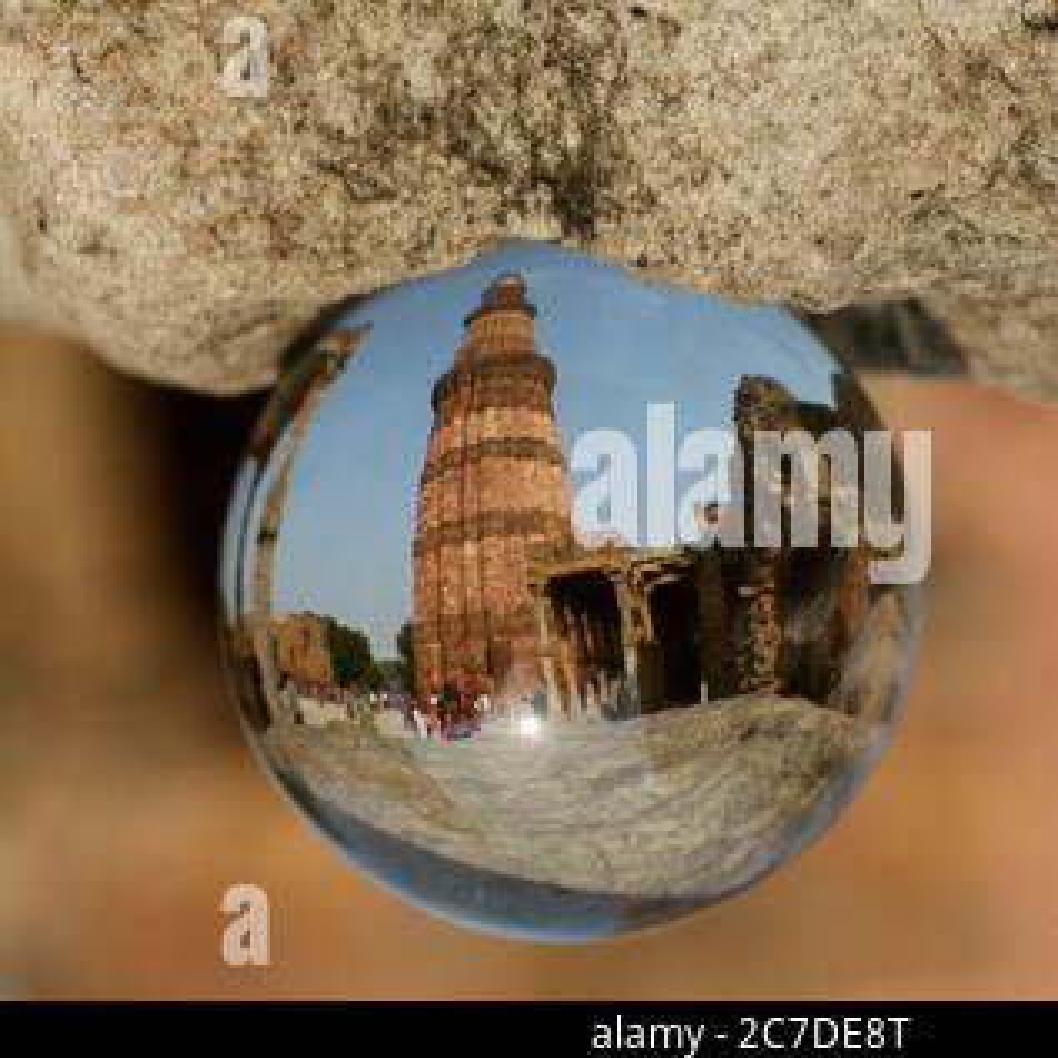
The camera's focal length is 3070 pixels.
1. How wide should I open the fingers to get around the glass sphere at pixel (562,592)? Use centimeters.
8.0 cm
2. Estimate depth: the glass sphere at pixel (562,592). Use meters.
Roughly 0.341 m from the viewpoint.
